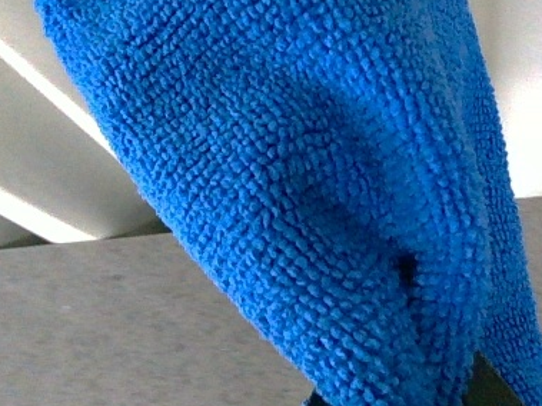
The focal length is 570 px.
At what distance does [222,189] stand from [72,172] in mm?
466

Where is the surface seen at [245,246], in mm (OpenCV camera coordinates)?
(-3, 6, 76)

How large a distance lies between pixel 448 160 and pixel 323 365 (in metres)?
0.032

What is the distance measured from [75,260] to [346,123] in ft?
1.741

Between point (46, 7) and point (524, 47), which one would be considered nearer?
point (46, 7)

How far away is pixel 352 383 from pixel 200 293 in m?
0.448

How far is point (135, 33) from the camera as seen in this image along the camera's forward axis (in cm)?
9.2

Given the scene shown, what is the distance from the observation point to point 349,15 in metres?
0.082

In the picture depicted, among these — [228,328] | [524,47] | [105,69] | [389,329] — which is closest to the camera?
[389,329]

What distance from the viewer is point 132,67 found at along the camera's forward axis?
3.56 inches

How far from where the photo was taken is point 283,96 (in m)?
0.084

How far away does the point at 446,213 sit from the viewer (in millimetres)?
76

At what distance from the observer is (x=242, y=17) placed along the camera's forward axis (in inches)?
3.48

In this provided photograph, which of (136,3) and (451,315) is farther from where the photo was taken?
(136,3)

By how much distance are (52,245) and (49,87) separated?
0.289m

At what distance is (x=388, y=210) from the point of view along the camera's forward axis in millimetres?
80

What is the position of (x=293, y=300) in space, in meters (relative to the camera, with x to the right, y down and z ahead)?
(0.003, 0.012, 0.072)

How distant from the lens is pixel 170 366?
0.482 m

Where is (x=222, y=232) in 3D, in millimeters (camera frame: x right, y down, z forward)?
(-6, 4, 79)

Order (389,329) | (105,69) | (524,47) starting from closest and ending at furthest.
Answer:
(389,329), (105,69), (524,47)

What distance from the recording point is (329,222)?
78 millimetres

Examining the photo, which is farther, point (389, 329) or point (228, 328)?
point (228, 328)
